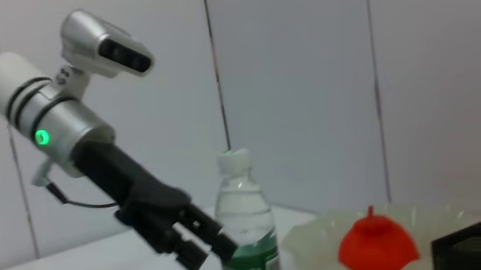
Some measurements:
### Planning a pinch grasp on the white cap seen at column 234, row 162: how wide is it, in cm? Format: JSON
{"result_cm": 3.1}

